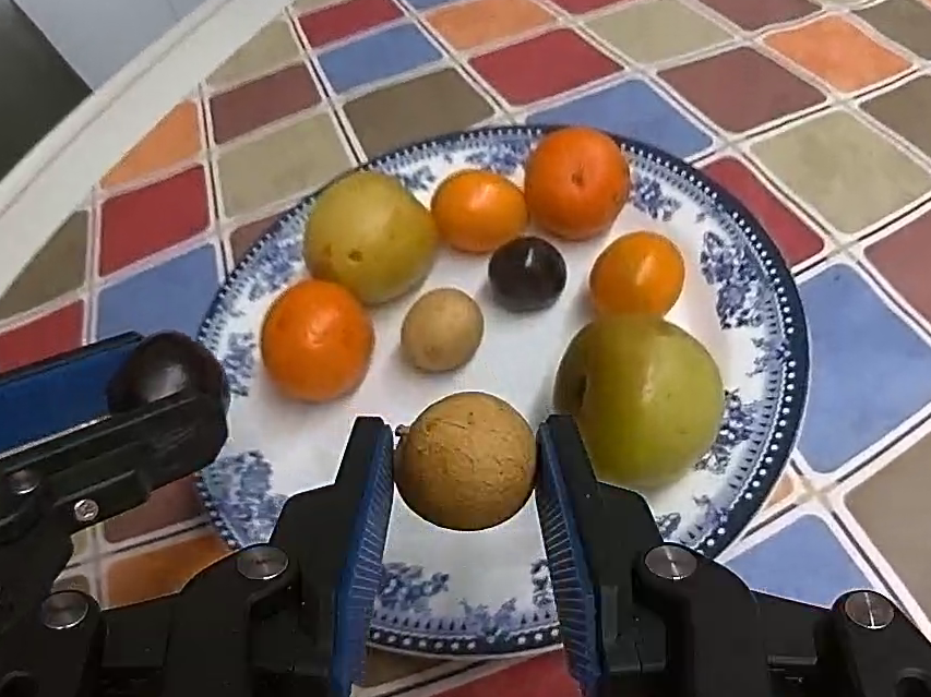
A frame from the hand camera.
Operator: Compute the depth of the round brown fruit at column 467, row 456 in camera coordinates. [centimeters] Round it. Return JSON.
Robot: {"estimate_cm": 11}
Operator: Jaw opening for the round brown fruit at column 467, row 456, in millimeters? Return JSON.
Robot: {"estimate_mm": 24}
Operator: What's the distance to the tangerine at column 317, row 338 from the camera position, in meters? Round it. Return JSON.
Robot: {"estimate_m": 0.21}
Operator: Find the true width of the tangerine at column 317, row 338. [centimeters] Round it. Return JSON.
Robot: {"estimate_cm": 4}
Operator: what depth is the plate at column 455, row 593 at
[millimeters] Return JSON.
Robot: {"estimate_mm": 166}
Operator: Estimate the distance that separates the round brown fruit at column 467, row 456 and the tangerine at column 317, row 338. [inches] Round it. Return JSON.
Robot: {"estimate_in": 4}
